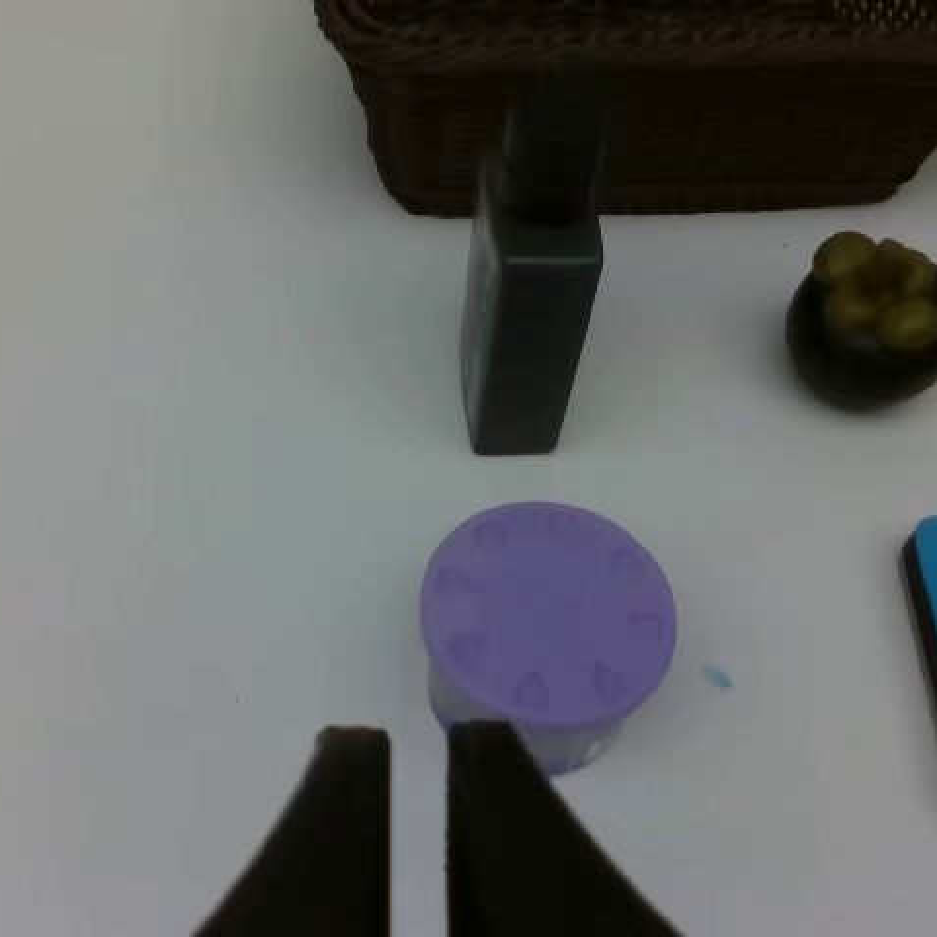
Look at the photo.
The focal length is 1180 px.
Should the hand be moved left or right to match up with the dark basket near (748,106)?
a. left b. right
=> b.
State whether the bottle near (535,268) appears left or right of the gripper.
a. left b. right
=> b.
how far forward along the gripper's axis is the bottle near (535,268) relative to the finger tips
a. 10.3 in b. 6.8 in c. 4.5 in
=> a.
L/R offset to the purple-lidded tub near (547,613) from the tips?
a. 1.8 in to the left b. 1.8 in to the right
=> b.
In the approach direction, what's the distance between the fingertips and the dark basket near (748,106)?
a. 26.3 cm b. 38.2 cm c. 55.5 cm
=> b.
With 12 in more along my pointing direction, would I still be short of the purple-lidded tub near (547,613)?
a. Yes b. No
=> b.
